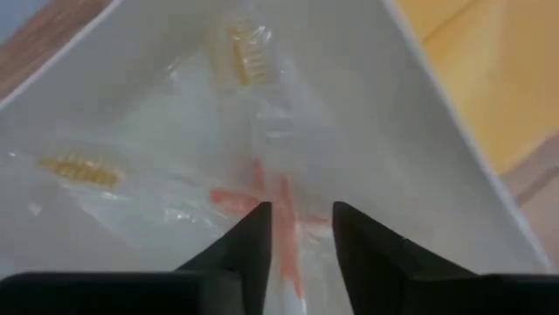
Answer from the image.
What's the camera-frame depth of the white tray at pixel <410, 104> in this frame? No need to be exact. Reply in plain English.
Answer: 151 millimeters, roughly.
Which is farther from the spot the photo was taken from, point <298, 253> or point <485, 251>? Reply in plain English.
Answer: I'd go with point <485, 251>.
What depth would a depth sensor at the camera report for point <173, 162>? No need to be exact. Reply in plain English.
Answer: Somewhere near 138 millimeters.
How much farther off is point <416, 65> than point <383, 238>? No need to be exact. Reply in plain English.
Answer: I'd say 73 millimeters.
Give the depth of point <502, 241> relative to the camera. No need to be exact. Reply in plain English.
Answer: About 188 millimeters.
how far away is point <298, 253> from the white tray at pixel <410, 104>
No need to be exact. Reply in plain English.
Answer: Roughly 102 millimeters.
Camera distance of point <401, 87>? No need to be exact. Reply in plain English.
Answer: Depth: 148 millimeters.
